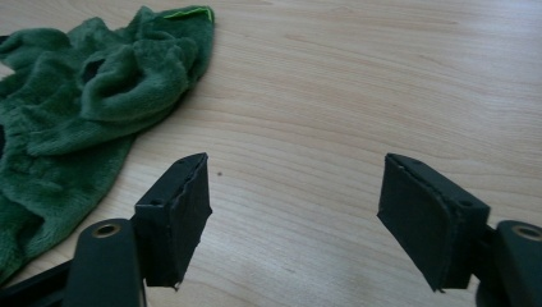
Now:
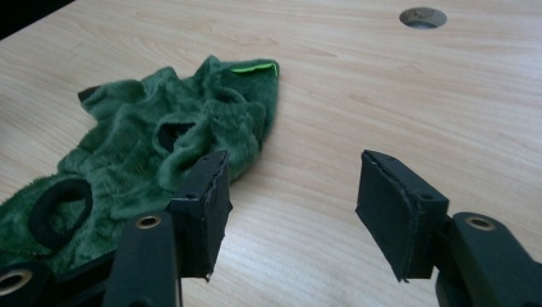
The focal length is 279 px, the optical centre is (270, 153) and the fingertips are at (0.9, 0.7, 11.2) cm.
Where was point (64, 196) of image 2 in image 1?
out of view
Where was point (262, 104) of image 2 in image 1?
[193, 41]
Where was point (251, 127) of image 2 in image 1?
[178, 55]
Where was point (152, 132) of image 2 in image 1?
[77, 75]
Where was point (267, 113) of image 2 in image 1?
[200, 51]
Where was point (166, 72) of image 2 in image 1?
[94, 22]
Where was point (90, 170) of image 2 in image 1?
[2, 113]
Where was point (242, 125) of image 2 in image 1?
[168, 54]
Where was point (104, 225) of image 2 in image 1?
[18, 161]
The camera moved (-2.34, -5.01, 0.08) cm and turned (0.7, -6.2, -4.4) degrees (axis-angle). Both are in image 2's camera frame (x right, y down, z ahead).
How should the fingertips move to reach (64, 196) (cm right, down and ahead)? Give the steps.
In image 1: out of view, so can't triangulate
Depth ≈ 19.2 cm
Right of the camera = (x - centre x) × depth / focal length = (64 - 270) × 19.2 / 279 = -14.2 cm
Down from the camera = (y - centre y) × depth / focal length = (196 - 153) × 19.2 / 279 = 3.0 cm
Offset = (right, down, depth) - fingertips = (-14.2, 3.0, 19.2) - (0.9, 0.7, 11.2) = (-15.1, 2.3, 8.0) cm
Would closing now pinch that exact spot? no
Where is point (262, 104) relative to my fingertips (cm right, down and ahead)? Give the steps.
In image 1: (193, 41)
Lens distortion: small
With the camera's turn undone = (193, 41) rotated by (-0.7, 6.2, 4.4) degrees = (233, 43)
Shift in y = 43 - 104 = -61 px
Pixels from centre = 43 - 153 = -110 px
Depth = (focal length × move down - pixels from centre × move ahead) / shift = (279 × (-5.01) - (-110) × 0.08) / (-61) = (-1397.79 - (-8.8)) / (-61) = -1388.99 / (-61) = 22.8 cm
Right of the camera = (x - centre x) × depth / focal length = (262 - 270) × 22.8 / 279 = -0.7 cm
Down from the camera = (y - centre y) × depth / focal length = (104 - 153) × 22.8 / 279 = -4.0 cm
Offset = (right, down, depth) - fingertips = (-0.7, -4.0, 22.8) - (0.9, 0.7, 11.2) = (-1.6, -4.7, 11.6) cm
Would closing now pinch that exact spot? no
